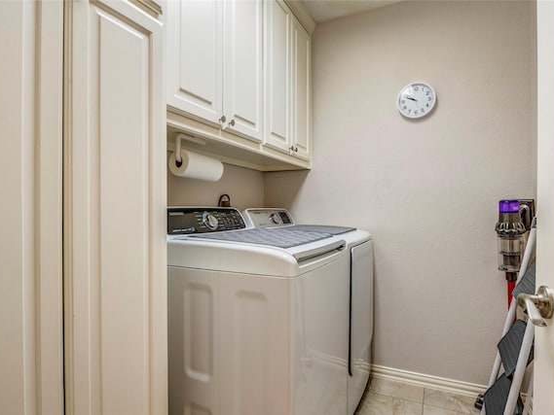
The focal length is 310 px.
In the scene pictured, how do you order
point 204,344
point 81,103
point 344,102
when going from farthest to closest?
1. point 344,102
2. point 204,344
3. point 81,103

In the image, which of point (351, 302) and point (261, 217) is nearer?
point (351, 302)

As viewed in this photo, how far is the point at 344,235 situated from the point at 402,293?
706 mm

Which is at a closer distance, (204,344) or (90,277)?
(90,277)

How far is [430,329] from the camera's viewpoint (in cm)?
199

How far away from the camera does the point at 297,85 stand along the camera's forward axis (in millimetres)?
2030

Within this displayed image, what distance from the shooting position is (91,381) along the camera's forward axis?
67 centimetres

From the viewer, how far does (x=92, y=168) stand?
0.66 meters

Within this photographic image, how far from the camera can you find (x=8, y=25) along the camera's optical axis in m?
0.51

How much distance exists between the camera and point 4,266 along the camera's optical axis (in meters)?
0.51

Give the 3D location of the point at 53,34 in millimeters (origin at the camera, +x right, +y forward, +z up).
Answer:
(-423, 580, 327)

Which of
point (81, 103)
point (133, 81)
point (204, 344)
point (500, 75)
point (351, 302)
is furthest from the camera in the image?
point (500, 75)

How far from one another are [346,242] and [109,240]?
107cm

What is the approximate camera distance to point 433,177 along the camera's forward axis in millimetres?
1981

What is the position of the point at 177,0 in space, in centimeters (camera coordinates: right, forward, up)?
(-35, 109, 72)

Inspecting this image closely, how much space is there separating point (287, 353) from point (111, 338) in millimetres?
505

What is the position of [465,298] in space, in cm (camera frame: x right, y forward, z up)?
(113, 192, -55)

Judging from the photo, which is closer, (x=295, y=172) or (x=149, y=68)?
(x=149, y=68)

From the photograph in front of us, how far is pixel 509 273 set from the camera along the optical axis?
5.67 ft

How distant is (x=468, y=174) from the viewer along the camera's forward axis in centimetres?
191

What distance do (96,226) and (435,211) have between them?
1896 mm

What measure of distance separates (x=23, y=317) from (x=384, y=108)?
2.11 m

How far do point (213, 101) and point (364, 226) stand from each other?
1.33 m
